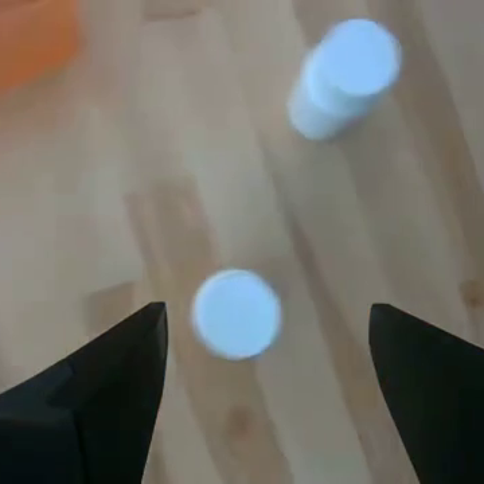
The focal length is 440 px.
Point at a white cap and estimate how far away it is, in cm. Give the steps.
Position in the image: (237, 307)
Edges: (236, 269), (236, 359)
Span in pixels = 359 - 269 = 90 px
True span ≈ 3.9 cm
Depth = focal length × true span / span in pixels = 440 × 3.9 / 90 = 19.1 cm
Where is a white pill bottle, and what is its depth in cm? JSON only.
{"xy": [351, 67], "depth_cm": 19.8}
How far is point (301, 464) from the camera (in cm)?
26.4
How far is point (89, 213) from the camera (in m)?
0.26
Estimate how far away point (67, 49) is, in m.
0.24
